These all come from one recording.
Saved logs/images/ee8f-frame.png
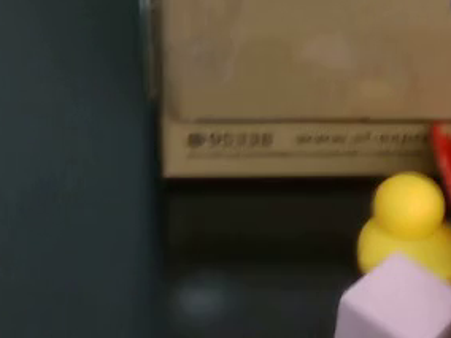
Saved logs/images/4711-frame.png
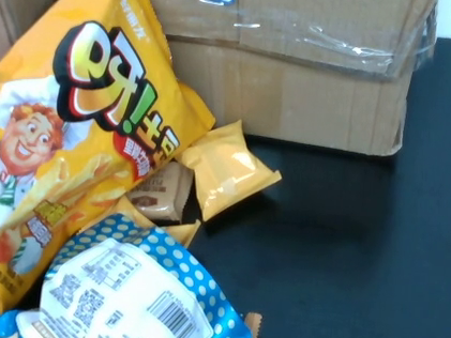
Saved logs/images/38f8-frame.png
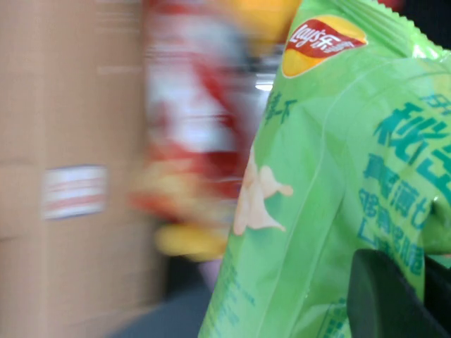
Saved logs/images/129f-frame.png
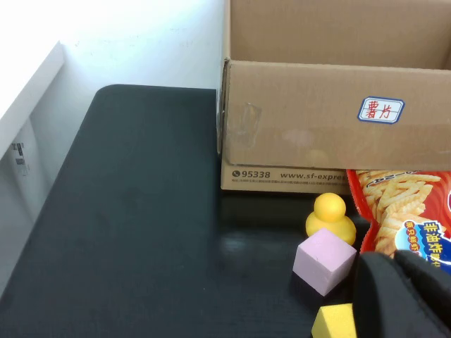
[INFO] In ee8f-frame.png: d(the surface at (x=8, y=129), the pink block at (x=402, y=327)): 23cm.
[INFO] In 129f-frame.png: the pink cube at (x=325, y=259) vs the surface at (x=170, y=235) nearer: The pink cube at (x=325, y=259).
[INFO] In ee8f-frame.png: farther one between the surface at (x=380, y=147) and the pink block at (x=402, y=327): The surface at (x=380, y=147).
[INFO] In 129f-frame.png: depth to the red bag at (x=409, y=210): 35cm.
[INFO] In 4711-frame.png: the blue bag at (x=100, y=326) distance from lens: 39cm.
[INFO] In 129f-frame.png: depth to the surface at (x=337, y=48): 57cm.
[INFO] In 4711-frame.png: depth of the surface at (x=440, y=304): 46cm.
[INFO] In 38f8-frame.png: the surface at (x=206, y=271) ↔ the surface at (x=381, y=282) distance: 35cm.
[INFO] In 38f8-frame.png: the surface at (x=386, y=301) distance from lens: 8cm.
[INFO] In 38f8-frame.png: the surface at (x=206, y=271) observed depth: 43cm.
